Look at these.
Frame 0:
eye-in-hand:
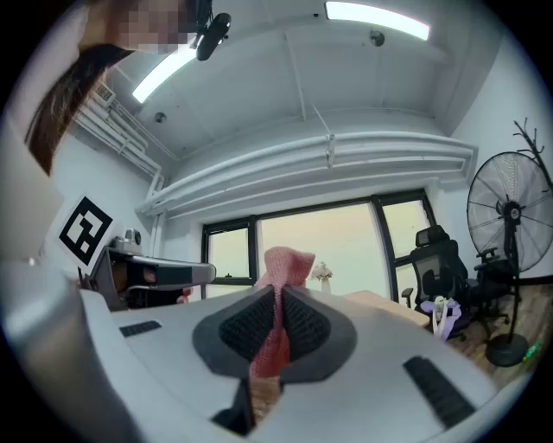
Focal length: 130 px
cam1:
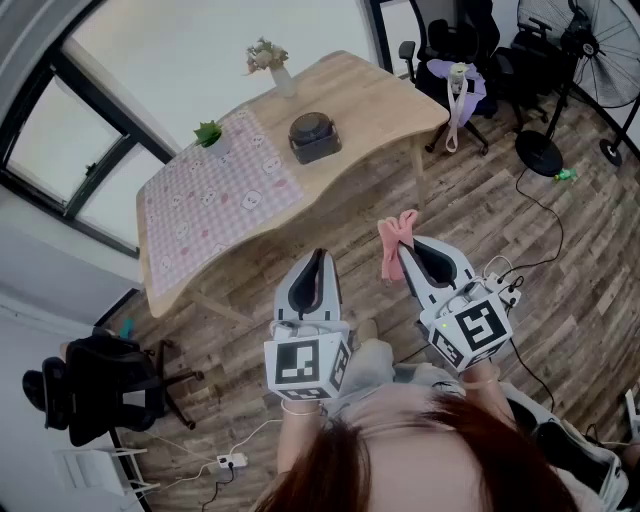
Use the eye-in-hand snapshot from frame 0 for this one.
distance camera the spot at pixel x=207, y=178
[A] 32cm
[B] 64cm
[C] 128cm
C
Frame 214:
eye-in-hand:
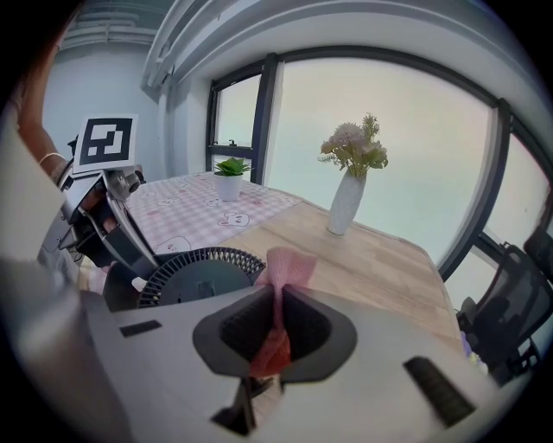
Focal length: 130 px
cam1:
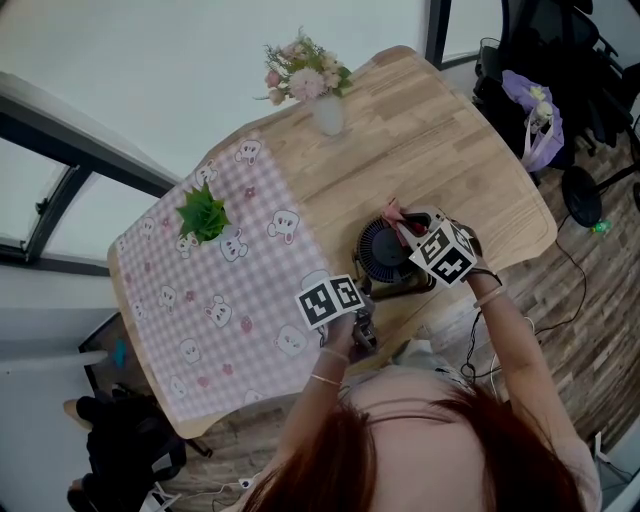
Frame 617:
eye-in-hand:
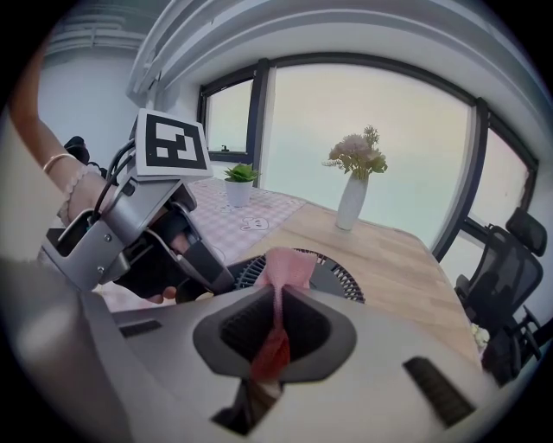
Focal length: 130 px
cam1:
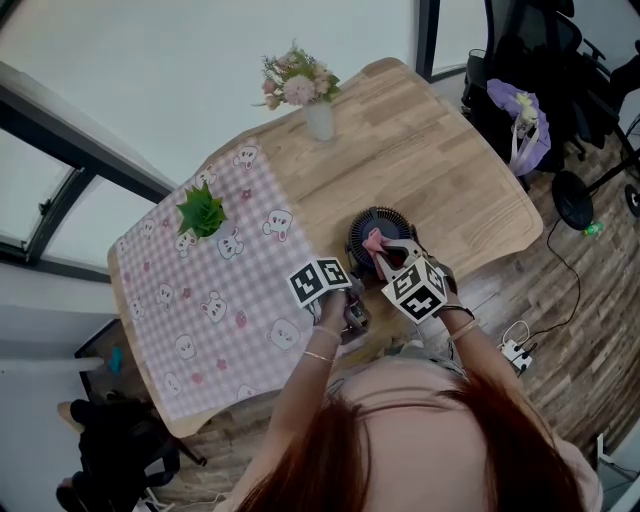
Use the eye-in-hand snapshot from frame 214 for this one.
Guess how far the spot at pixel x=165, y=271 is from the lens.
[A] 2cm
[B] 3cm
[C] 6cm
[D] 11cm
D
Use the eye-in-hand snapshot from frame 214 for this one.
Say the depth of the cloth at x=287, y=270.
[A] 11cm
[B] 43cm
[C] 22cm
A
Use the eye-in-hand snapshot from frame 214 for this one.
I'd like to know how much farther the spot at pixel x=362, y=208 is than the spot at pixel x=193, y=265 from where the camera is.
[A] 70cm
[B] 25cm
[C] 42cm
A
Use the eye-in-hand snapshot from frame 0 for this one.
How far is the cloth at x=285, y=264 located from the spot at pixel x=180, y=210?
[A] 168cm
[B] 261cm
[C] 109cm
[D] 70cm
B
